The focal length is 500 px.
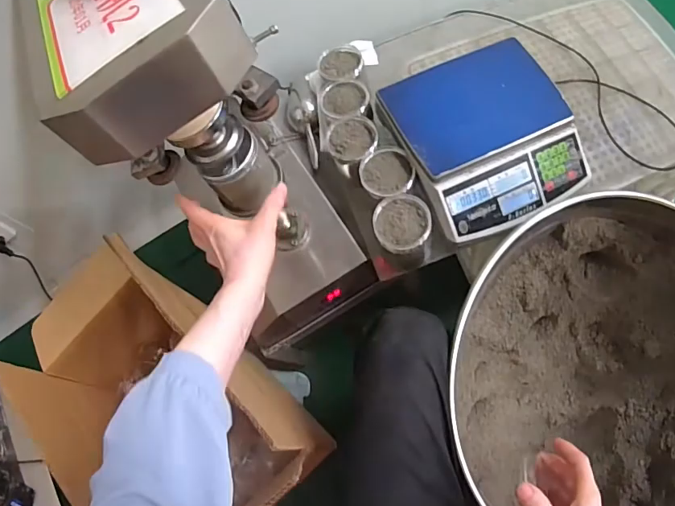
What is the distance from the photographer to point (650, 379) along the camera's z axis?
0.684 m

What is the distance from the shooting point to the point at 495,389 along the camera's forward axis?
2.682 feet

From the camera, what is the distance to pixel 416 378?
0.557 meters

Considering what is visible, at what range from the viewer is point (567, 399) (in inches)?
31.46

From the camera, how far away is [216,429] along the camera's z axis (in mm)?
423

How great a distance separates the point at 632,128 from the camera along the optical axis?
32.03 inches

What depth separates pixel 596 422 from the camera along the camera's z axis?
2.485 feet

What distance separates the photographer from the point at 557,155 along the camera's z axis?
726 millimetres
